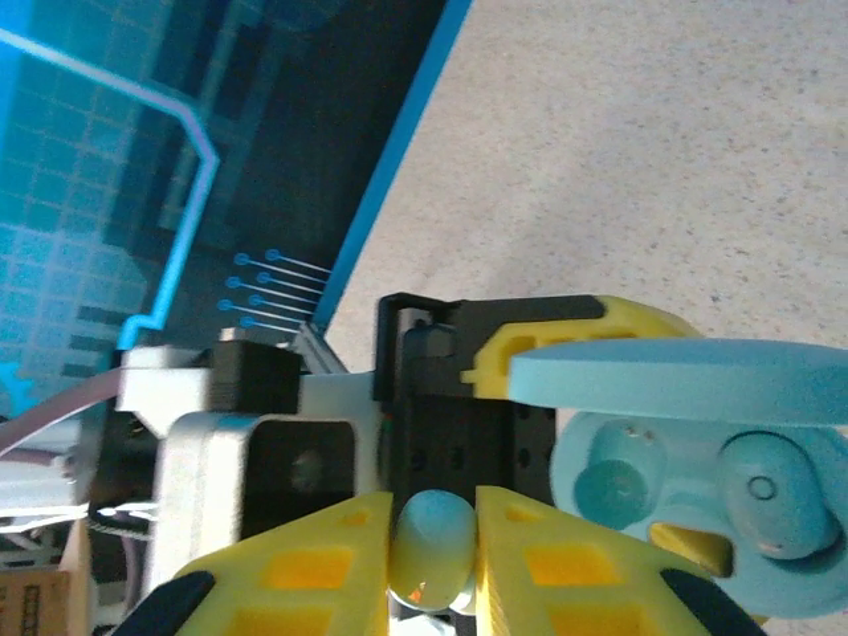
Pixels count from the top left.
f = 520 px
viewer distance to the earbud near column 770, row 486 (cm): 8.7
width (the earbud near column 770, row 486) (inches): 0.6
